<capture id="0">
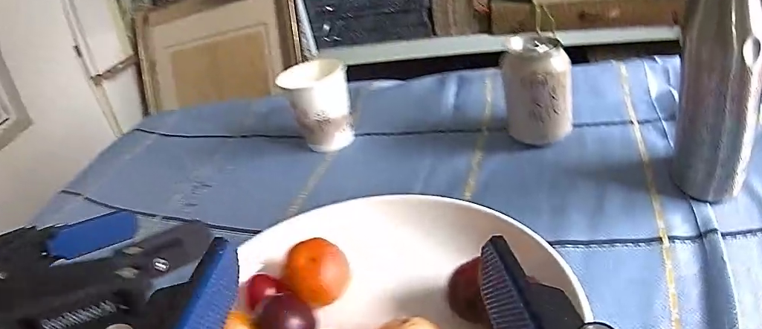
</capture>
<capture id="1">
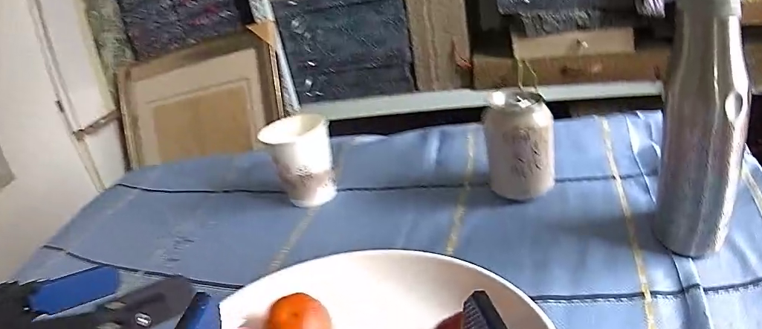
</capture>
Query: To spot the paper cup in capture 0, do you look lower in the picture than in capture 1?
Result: no
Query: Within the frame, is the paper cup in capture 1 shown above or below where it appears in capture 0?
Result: below
